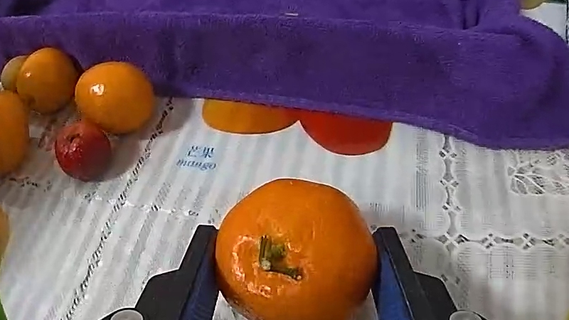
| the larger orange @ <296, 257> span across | 4.0 cm |
